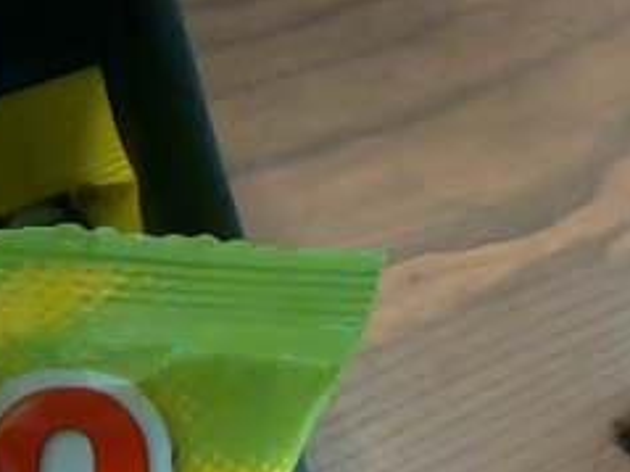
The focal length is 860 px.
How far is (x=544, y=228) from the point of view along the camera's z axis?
0.215 meters

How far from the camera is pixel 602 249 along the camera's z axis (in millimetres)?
221

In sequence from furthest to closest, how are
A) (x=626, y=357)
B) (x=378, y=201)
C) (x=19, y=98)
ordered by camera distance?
(x=626, y=357) → (x=378, y=201) → (x=19, y=98)

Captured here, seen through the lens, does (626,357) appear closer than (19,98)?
No

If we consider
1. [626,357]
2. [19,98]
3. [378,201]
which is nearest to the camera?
[19,98]

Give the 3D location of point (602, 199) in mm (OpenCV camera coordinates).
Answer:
(77, -10, 220)

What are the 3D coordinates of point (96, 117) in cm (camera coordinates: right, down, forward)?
(-4.2, -2.3, 17.4)

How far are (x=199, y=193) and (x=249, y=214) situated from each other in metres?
0.078

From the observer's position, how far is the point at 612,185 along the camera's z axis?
22.1cm

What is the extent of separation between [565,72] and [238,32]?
0.085 meters

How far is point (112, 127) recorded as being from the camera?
17.4cm

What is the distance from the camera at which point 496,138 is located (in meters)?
0.209

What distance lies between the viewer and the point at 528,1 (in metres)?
0.210

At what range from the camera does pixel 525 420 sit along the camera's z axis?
21.6cm

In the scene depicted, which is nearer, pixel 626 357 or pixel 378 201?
pixel 378 201

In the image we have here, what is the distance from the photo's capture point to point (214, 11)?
18.6cm

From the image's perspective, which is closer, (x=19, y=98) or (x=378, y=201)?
(x=19, y=98)

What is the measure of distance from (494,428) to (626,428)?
0.139 feet

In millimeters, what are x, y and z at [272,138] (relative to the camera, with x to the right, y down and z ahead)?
(-9, -21, 192)

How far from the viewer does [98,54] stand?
0.163m

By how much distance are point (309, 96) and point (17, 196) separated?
0.210 ft

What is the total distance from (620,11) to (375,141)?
7.9cm

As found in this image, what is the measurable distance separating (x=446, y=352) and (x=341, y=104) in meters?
0.065
